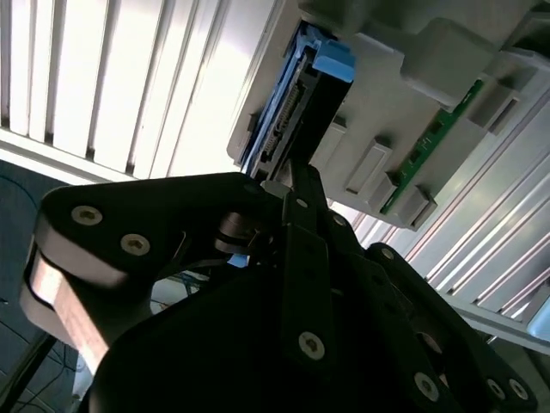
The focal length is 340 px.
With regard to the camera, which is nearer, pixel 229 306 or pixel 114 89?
pixel 229 306

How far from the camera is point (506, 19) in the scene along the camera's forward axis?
252 millimetres

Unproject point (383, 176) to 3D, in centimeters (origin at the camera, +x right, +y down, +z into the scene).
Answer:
(10.4, -2.7, 32.4)

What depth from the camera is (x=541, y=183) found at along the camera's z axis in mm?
332

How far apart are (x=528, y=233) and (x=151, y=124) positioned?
407 mm

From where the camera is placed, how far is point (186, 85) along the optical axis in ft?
0.97

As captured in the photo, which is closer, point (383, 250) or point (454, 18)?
point (383, 250)

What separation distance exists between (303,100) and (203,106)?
182mm

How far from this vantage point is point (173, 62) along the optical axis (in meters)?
0.29

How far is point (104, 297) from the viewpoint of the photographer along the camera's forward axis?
73 millimetres

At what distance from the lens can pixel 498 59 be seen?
0.872 feet

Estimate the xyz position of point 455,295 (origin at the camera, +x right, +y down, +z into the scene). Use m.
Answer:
(0.225, 0.113, 0.418)

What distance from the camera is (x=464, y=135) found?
11.83 inches

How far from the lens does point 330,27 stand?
0.24 m

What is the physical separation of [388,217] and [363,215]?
2.6 centimetres

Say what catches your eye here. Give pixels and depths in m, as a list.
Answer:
- disk (296, 95): 0.145 m

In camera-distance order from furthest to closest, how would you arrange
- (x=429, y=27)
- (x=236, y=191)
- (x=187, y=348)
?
(x=429, y=27) > (x=236, y=191) > (x=187, y=348)

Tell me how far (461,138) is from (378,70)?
0.10 meters
